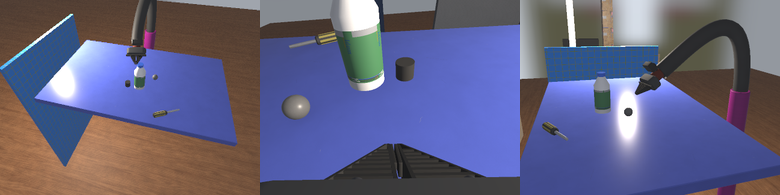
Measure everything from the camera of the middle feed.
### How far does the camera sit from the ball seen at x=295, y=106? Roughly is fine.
6 inches

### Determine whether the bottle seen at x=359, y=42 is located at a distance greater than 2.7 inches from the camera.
Yep

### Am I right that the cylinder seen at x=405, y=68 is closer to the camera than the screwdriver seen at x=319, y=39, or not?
Yep

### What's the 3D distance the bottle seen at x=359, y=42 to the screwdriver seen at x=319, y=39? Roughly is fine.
10 inches

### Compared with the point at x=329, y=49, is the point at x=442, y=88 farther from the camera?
Nope

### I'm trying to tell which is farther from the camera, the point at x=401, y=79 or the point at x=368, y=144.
The point at x=401, y=79

